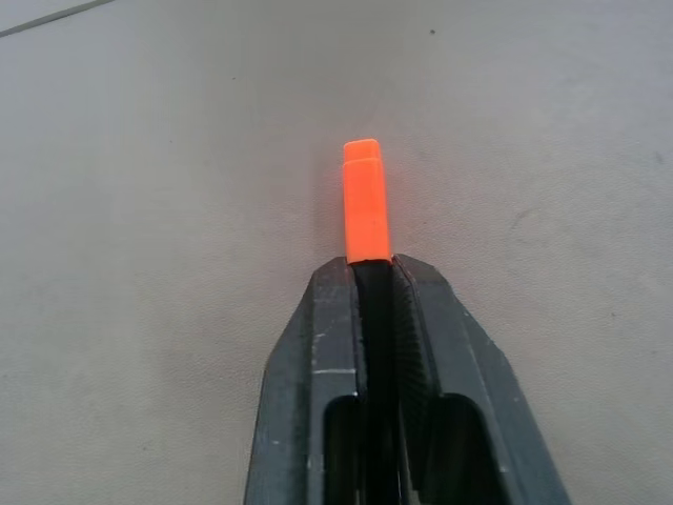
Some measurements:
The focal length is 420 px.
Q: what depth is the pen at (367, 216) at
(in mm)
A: 96
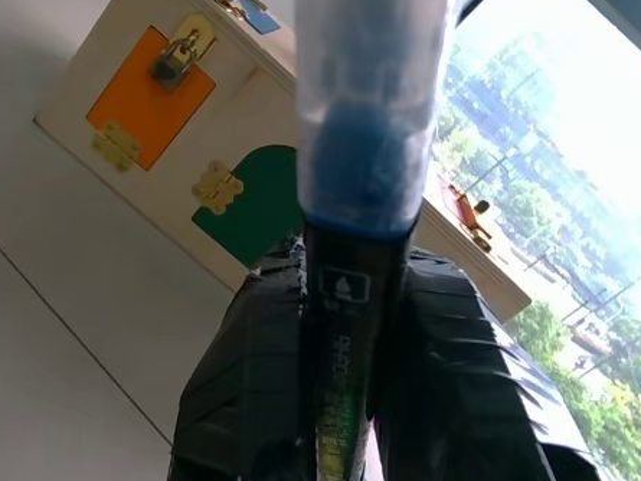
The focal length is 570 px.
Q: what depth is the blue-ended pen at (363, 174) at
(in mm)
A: 57
